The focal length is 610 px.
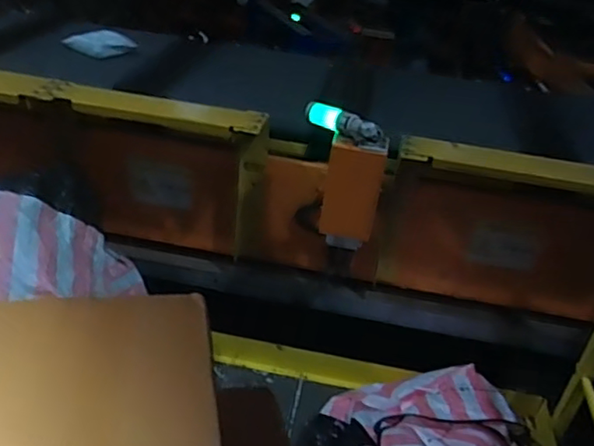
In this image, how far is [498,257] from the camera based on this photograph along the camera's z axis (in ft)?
5.986

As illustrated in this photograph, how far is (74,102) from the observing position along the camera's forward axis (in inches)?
63.03

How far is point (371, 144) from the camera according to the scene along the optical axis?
1431 millimetres

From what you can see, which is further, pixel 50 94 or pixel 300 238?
pixel 300 238

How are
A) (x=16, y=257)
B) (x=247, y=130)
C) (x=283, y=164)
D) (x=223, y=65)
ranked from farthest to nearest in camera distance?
(x=223, y=65)
(x=283, y=164)
(x=247, y=130)
(x=16, y=257)

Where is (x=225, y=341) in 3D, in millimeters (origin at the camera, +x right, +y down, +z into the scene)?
(-231, 379, 1954)

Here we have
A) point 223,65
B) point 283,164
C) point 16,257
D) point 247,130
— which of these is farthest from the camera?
point 223,65

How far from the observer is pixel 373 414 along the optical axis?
5.382ft

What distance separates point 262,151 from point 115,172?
17.47 inches

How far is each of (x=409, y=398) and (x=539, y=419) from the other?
1.441 ft

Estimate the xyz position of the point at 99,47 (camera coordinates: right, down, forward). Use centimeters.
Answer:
(-63.6, -56.4, 194.5)

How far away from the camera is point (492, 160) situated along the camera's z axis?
158.3 centimetres

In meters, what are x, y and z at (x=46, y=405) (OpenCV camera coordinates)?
(-0.130, 0.094, 0.312)

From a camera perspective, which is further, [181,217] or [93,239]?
[181,217]

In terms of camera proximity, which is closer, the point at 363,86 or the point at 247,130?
the point at 247,130

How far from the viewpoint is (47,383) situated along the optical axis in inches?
12.84

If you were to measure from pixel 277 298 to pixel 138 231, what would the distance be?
0.483m

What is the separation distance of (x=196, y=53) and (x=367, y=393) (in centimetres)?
117.5

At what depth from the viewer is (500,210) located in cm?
172.6

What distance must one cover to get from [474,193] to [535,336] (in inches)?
20.47

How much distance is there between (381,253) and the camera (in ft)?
5.994

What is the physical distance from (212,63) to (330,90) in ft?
1.482

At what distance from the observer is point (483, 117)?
1.740 metres
